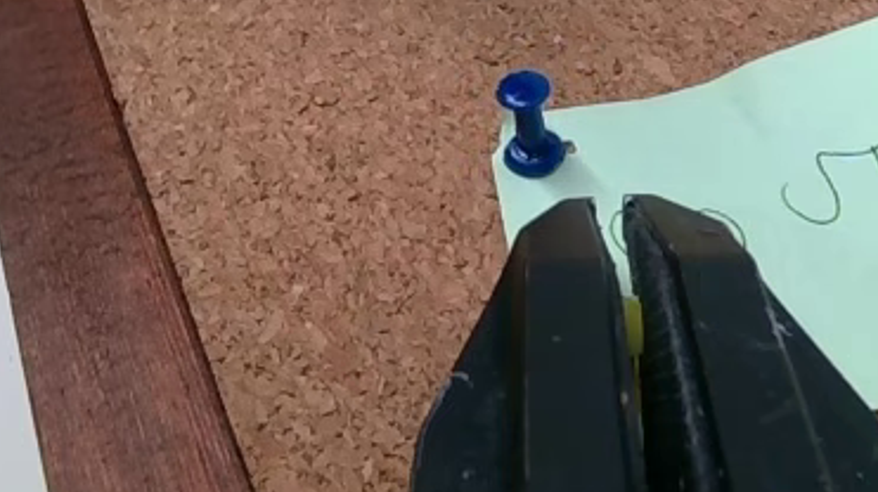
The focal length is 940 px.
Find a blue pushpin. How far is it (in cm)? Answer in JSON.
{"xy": [531, 128], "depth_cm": 11.7}
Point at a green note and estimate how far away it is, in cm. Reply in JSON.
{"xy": [867, 211], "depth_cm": 11.4}
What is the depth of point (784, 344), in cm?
7.3
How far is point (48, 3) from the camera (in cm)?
14.5
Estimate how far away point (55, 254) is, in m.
0.112
